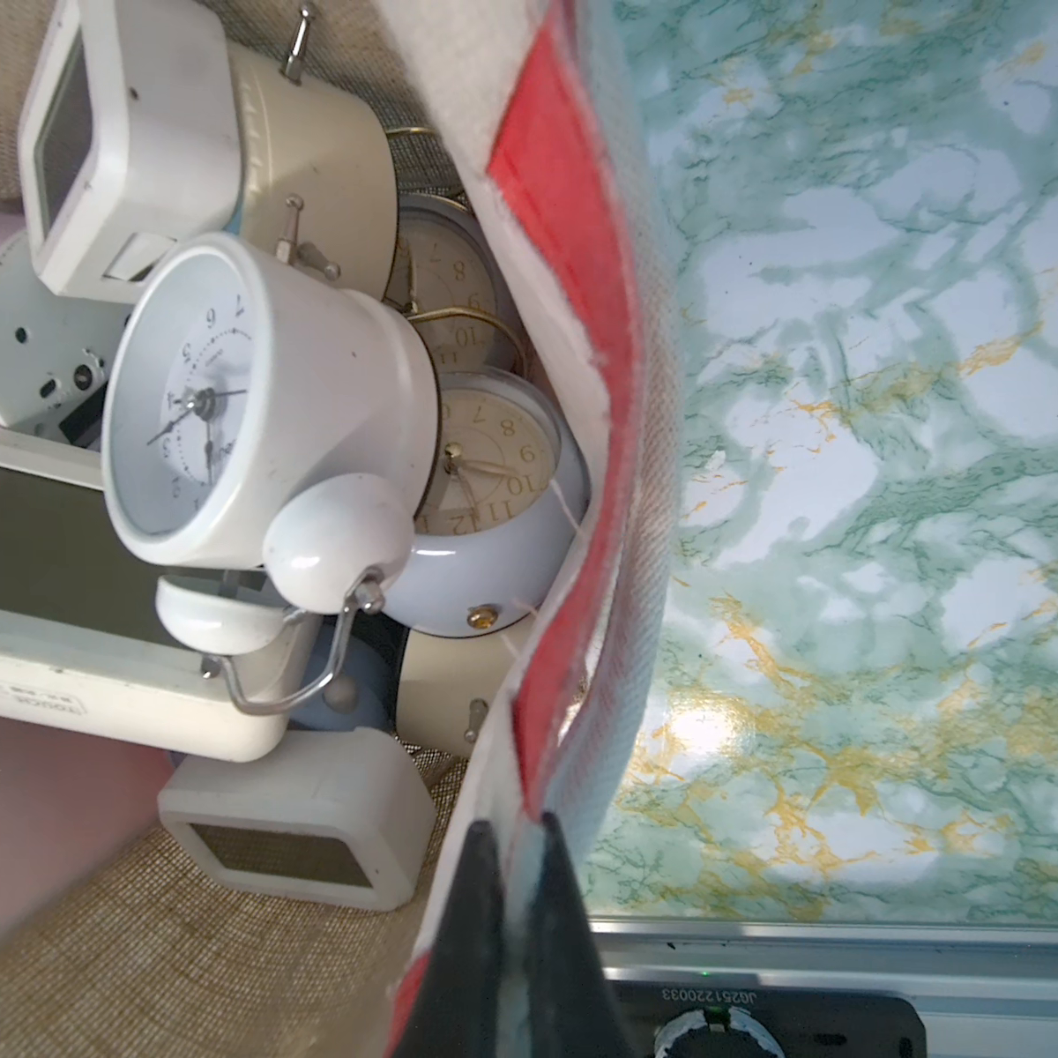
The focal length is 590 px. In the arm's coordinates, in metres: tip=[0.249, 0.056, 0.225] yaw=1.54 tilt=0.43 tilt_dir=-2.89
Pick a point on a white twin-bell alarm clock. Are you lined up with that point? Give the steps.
White twin-bell alarm clock: pixel (290, 453)
Spot straight below the gripper: (528, 600)
Error right in the picture ≈ -0.043 m
Error up in the picture ≈ 0.062 m
Picture right, in the arm's axes = (cos(yaw), sin(yaw)) = (cos(1.54), sin(1.54)) = (0.031, 1.000)
Picture up, in the arm's axes = (-sin(yaw), cos(yaw)) = (-1.000, 0.031)
Move = error right × picture right + error up × picture up = -0.043 × (0.031, 1.000) + 0.062 × (-1.000, 0.031) = (-0.063, -0.041) m
New position = tip + move = (0.249, 0.056) + (-0.063, -0.041) = (0.186, 0.015) m
Length of the move = √((-0.063)² + (-0.041)²) = 0.075 m
Lined up (within 0.02 m)? 0.075 ≥ 0.02, so no
